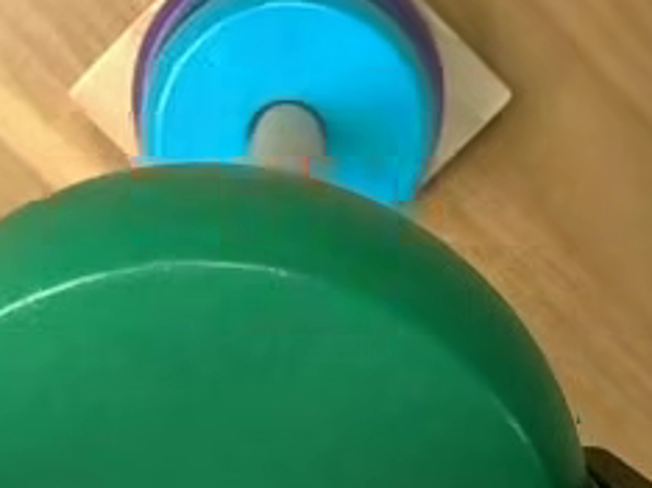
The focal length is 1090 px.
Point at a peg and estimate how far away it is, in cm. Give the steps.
Position in the image: (282, 138)
Endpoints: (251, 129), (324, 145)
Span in pixels = √((324 − 251)² + (145 − 129)²) = 75 px
True span ≈ 1.5 cm
Distance from the camera = focal length × true span / span in pixels = 1090 × 1.5 / 75 = 21.8 cm
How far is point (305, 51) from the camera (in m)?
0.224
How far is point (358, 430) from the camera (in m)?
0.082
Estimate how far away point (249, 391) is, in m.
0.081
